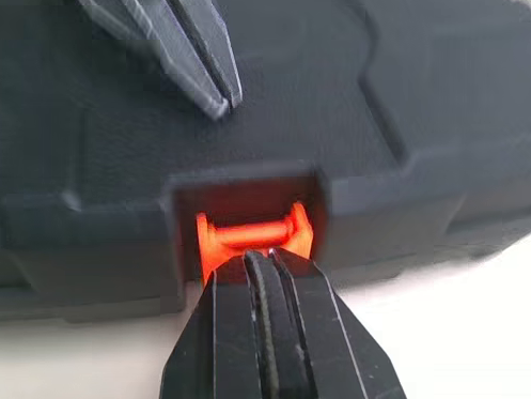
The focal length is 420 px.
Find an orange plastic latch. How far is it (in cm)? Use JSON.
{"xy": [291, 233], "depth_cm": 9.8}
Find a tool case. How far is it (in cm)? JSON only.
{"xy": [53, 171], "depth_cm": 9.2}
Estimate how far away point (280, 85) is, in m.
0.109
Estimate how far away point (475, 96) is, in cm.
10.9
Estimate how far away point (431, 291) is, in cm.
15.1
